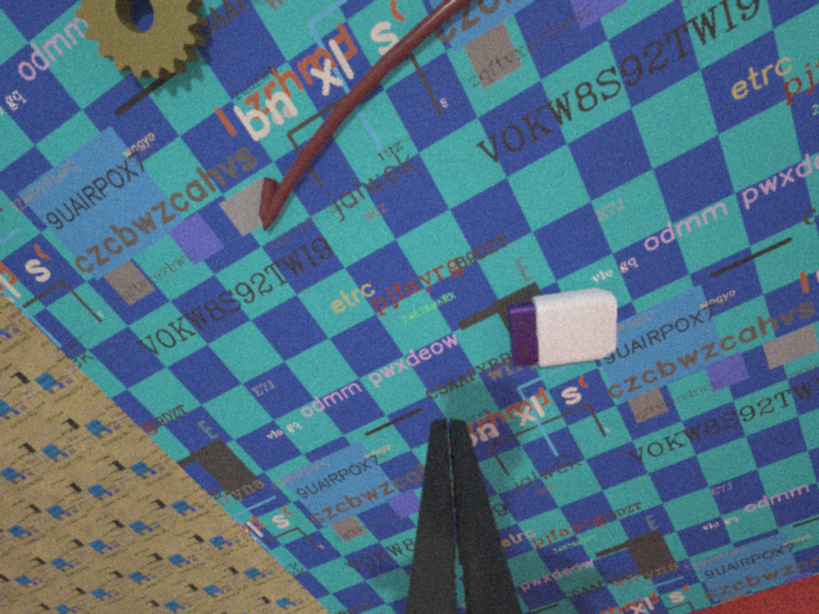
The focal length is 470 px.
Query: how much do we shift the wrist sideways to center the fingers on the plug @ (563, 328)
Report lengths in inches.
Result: right 2.1 inches
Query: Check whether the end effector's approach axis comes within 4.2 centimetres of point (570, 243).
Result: no
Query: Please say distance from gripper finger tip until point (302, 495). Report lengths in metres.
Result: 0.155 metres
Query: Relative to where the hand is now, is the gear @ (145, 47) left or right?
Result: left
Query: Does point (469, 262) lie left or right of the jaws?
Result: right
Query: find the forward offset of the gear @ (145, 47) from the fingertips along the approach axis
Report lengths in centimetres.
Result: 7.1 centimetres
